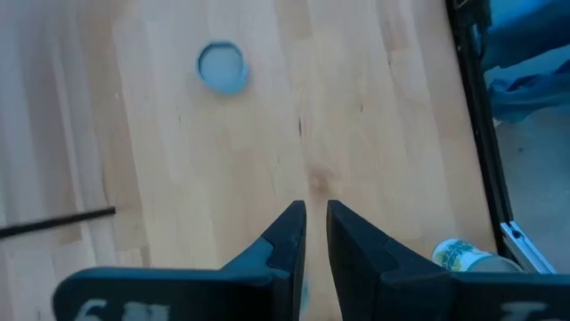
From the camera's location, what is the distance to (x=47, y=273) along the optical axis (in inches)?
16.06

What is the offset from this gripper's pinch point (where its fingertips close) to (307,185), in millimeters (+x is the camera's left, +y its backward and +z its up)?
(-18, -293, -12)

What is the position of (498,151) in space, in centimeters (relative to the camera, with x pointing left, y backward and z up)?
(-29.0, -39.3, 1.7)

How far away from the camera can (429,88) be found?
401mm

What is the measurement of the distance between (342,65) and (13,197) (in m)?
0.507

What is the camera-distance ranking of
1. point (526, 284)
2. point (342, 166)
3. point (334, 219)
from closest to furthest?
point (526, 284), point (334, 219), point (342, 166)

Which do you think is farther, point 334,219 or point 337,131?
point 337,131

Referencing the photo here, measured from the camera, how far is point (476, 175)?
398 mm

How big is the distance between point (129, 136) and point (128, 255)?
0.553ft

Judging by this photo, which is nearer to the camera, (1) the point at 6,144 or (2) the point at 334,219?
(2) the point at 334,219

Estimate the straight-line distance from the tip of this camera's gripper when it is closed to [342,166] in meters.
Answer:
0.300

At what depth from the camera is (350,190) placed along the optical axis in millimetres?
401

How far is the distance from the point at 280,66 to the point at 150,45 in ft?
0.624

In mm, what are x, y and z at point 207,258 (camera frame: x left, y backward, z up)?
(112, -404, -133)

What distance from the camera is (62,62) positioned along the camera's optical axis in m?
0.414

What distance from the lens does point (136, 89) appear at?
0.411 metres

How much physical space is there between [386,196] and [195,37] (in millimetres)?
351

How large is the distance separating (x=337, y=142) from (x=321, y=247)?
0.485 ft

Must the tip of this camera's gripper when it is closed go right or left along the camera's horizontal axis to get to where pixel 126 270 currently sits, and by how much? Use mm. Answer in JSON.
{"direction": "left", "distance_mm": 30}

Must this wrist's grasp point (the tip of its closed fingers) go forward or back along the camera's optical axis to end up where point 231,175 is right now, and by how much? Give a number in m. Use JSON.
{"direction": "forward", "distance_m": 0.296}

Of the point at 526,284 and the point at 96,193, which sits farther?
the point at 96,193

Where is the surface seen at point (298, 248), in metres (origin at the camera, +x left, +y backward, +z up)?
(-0.003, -0.069, -0.020)

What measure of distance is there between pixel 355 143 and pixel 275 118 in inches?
4.61

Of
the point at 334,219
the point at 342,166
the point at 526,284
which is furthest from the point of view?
the point at 342,166

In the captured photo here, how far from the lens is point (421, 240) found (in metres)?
0.397

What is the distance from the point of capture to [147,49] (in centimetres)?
41.2

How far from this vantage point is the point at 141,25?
1.354ft
